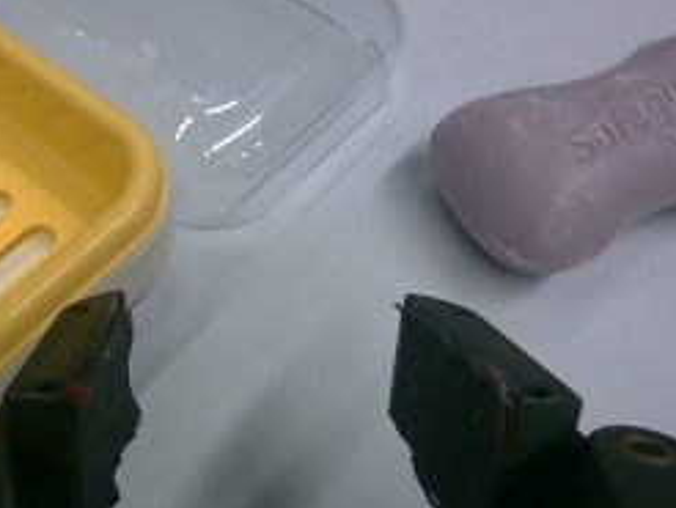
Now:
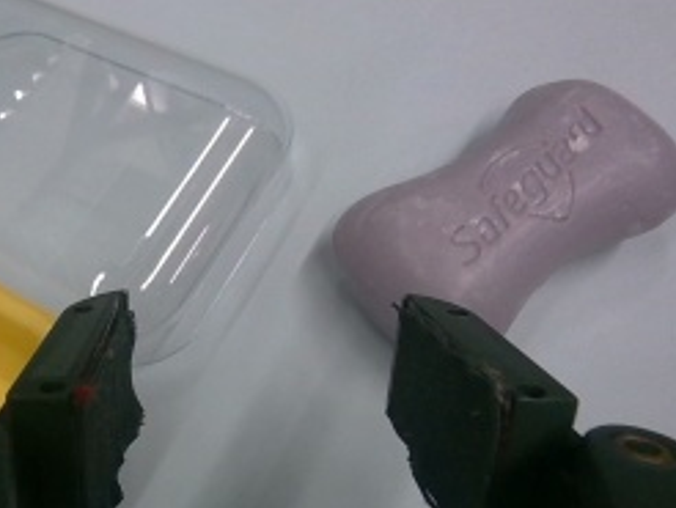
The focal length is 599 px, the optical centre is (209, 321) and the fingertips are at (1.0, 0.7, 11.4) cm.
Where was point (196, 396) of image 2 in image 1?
[257, 274]
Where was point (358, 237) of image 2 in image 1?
[464, 127]
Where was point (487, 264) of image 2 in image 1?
[601, 166]
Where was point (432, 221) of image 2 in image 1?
[548, 117]
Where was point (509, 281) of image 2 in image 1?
[621, 190]
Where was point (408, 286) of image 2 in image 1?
[511, 175]
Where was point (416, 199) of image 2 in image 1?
[533, 97]
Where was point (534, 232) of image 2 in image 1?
[653, 148]
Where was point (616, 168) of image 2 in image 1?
out of view
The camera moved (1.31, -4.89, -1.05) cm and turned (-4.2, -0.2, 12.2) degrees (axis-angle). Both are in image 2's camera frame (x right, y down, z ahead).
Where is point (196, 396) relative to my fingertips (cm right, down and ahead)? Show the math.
Same point in image 1: (257, 274)
Lens distortion: small
Without the rotation = (257, 274) rotated by (4.2, 0.2, -12.2) degrees = (244, 220)
Parallax in y = 220 - 396 = -176 px
Pixels from centre = 220 - 321 = -101 px
Depth = (focal length * move down - pixels from centre * move ahead) / parallax = (599 * (-4.89) - (-101) * (-1.05)) / (-176) = (-2929.11 - 106.05) / (-176) = -3035.16 / (-176) = 17.2 cm
Right of the camera = (x - centre x) * depth / focal length = (196 - 209) * 17.2 / 599 = -0.4 cm
Down from the camera = (y - centre y) * depth / focal length = (396 - 321) * 17.2 / 599 = 2.2 cm
From the fingertips = (right, down, depth) - fingertips = (-0.4, 2.2, 17.2) - (1.0, 0.7, 11.4) = (-1.4, 1.5, 5.8) cm
Between the fingers? no
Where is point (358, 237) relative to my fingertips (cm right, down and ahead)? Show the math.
Same point in image 1: (464, 127)
Lens distortion: small
Without the rotation = (464, 127) rotated by (4.2, 0.2, -12.2) degrees = (421, 25)
Parallax in y = 25 - 237 = -212 px
Pixels from centre = 25 - 321 = -296 px
Depth = (focal length * move down - pixels from centre * move ahead) / parallax = (599 * (-4.89) - (-296) * (-1.05)) / (-212) = (-2929.11 - 310.8) / (-212) = -3239.91 / (-212) = 15.3 cm
Right of the camera = (x - centre x) * depth / focal length = (358 - 209) * 15.3 / 599 = 3.8 cm
Down from the camera = (y - centre y) * depth / focal length = (237 - 321) * 15.3 / 599 = -2.1 cm
From the fingertips = (right, down, depth) - fingertips = (3.8, -2.1, 15.3) - (1.0, 0.7, 11.4) = (2.8, -2.8, 3.9) cm
Between the fingers? no
